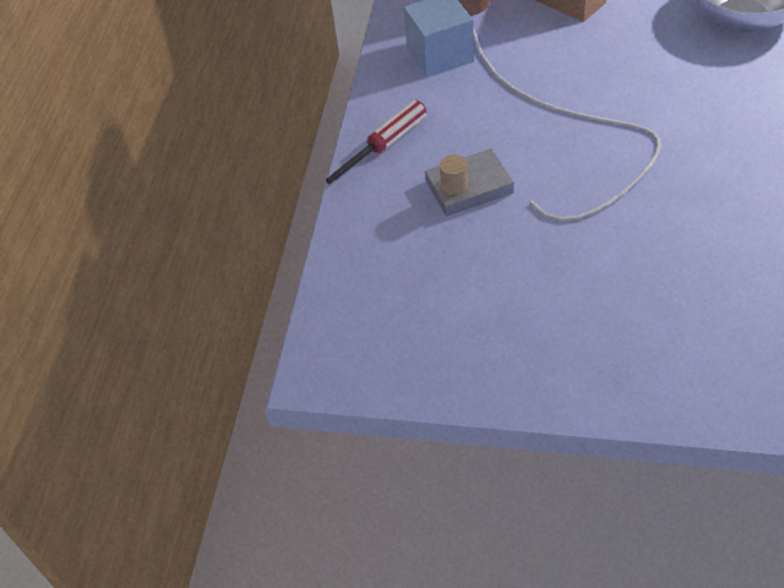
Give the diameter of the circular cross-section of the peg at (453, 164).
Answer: 3 cm
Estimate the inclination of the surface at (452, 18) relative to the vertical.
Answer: 89°
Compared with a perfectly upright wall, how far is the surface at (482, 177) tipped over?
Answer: 90°
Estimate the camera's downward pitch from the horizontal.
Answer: 52°
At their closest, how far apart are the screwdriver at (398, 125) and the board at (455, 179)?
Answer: 6 cm
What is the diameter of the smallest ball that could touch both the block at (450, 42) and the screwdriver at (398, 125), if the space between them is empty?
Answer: 6 cm
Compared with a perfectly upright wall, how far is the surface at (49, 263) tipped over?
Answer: 0°
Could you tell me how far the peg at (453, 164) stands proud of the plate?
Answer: 3 cm
